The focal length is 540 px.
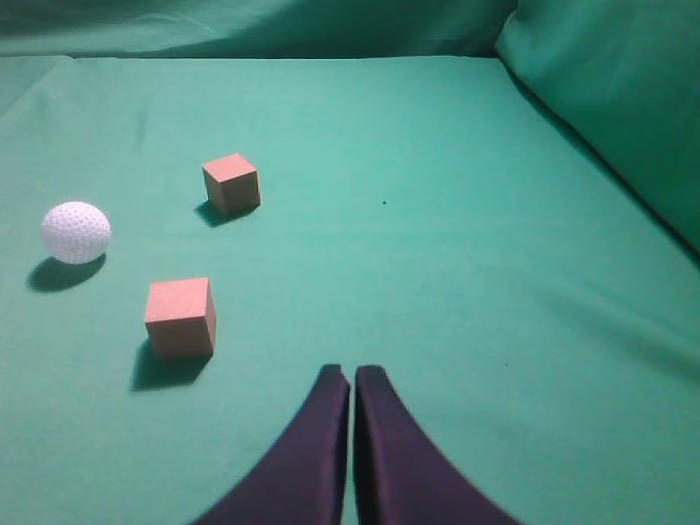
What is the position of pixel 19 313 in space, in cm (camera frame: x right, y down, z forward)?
(-18.9, 4.0, 30.7)

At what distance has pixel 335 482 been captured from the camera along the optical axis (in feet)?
0.238

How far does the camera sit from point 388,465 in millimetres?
76

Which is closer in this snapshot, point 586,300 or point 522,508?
point 522,508

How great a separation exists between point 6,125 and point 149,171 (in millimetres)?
177

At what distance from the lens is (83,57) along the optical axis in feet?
2.121

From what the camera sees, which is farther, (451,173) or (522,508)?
(451,173)

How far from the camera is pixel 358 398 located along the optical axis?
0.098 m

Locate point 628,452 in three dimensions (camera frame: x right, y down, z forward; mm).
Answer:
(121, 92, 237)

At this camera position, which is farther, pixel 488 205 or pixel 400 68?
pixel 400 68

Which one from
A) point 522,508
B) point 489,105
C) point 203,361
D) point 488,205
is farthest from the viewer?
point 489,105

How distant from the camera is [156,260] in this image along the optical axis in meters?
0.343

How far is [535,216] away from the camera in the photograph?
380 mm

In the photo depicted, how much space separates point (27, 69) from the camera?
611 millimetres

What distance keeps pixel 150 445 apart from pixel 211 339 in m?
0.058

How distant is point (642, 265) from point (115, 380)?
1.022 feet

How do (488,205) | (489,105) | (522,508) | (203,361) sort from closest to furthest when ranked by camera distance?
(522,508)
(203,361)
(488,205)
(489,105)

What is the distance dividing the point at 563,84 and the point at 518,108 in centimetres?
4.7

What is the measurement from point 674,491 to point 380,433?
0.661 ft

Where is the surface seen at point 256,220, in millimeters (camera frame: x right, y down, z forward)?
(-67, -16, 376)

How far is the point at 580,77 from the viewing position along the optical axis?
462mm

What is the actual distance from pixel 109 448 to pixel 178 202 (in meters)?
0.197

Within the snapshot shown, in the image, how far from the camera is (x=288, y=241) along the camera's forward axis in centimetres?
35.8
